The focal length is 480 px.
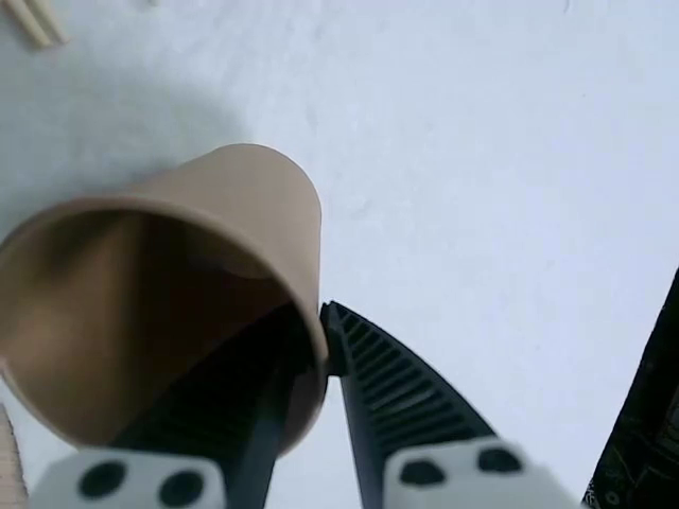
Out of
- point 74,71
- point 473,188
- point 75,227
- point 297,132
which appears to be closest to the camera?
point 75,227

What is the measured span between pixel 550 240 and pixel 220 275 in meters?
0.203

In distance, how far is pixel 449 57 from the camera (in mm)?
232

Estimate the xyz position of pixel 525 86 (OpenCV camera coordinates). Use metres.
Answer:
(0.095, -0.091, 0.259)

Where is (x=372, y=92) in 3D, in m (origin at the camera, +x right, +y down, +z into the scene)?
(0.010, -0.073, 0.215)

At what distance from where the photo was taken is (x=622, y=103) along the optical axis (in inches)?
11.88

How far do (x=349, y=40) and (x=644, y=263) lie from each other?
27.6 cm

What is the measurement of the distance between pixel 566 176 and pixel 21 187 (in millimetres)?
273

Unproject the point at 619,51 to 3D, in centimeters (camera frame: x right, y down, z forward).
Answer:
(16.4, -12.4, 29.1)

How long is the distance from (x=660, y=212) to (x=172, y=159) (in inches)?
13.17

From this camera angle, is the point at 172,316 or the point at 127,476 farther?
the point at 172,316

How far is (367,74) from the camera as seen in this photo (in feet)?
0.697

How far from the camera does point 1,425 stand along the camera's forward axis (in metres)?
0.171

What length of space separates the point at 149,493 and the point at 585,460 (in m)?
0.377

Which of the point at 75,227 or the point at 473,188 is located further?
the point at 473,188

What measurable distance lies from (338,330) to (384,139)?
0.127m

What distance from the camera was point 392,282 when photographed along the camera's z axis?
241mm

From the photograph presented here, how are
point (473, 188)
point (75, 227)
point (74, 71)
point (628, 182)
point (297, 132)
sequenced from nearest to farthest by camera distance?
point (75, 227), point (74, 71), point (297, 132), point (473, 188), point (628, 182)

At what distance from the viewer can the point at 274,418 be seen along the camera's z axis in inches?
4.05

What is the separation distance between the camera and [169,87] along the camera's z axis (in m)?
0.175

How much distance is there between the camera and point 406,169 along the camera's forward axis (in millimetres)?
232

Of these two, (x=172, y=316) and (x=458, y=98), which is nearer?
(x=172, y=316)

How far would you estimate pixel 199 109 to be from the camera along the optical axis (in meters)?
0.181
